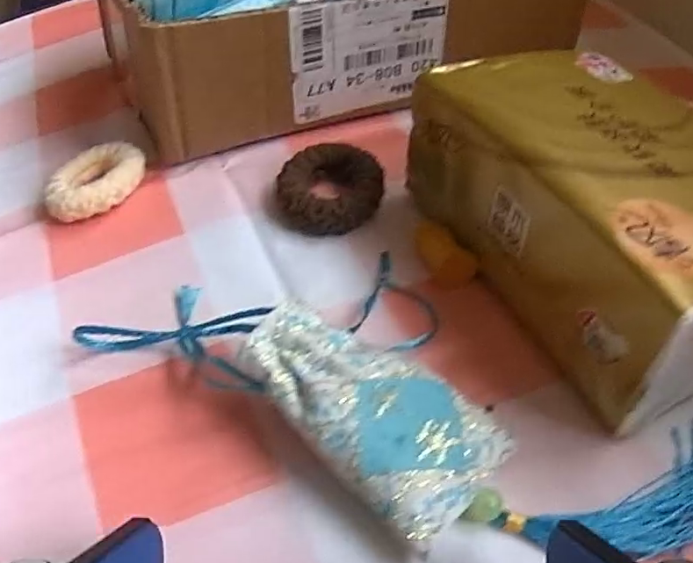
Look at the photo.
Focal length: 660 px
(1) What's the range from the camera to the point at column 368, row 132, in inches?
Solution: 11.7
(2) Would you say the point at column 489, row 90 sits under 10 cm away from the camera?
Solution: No.
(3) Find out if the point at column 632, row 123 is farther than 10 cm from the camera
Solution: Yes.
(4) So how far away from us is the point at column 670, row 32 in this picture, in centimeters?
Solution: 41.0
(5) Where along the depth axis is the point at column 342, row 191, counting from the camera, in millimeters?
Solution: 263
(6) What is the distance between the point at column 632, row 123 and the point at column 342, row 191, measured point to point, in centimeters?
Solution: 11.6
